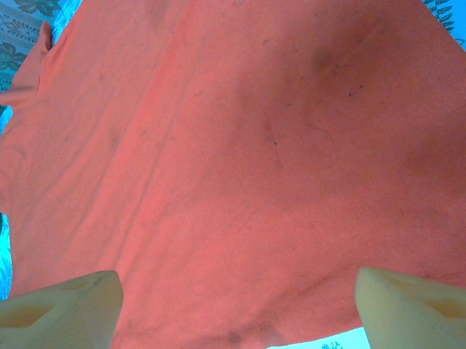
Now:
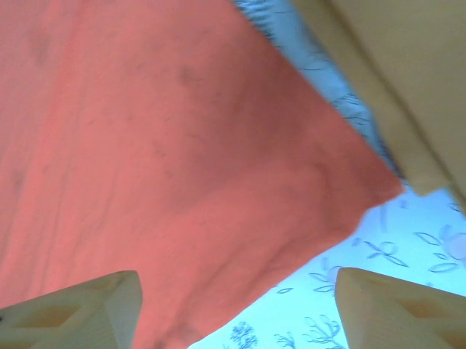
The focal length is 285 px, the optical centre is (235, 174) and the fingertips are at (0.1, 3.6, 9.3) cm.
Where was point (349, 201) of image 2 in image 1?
out of view
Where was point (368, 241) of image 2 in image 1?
out of view
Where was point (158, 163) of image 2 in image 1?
[268, 150]
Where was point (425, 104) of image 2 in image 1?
out of view
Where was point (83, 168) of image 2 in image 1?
[182, 139]
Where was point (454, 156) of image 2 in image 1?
out of view
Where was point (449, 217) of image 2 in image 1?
out of view
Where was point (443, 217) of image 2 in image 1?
out of view
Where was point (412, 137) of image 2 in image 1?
out of view
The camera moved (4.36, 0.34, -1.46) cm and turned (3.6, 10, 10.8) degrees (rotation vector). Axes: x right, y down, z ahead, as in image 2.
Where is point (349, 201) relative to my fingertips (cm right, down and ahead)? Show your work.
In image 1: out of view, so can't triangulate
Estimated depth ≈ 15.2 cm
Right of the camera = (x - centre x) · depth / focal length = (349 - 235) · 15.2 / 285 = 6.1 cm
Down from the camera = (y - centre y) · depth / focal length = (201 - 174) · 15.2 / 285 = 1.4 cm
Offset = (right, down, depth) - fingertips = (6.1, 1.4, 15.2) - (0.1, 3.6, 9.3) = (6.0, -2.2, 5.9) cm
Between the fingers? no
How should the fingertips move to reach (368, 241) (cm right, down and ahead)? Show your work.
In image 1: out of view, so can't triangulate
Estimated depth ≈ 14.7 cm
Right of the camera = (x - centre x) · depth / focal length = (368 - 235) · 14.7 / 285 = 6.9 cm
Down from the camera = (y - centre y) · depth / focal length = (241 - 174) · 14.7 / 285 = 3.5 cm
Offset = (right, down, depth) - fingertips = (6.9, 3.5, 14.7) - (0.1, 3.6, 9.3) = (6.8, -0.1, 5.4) cm
Between the fingers? no
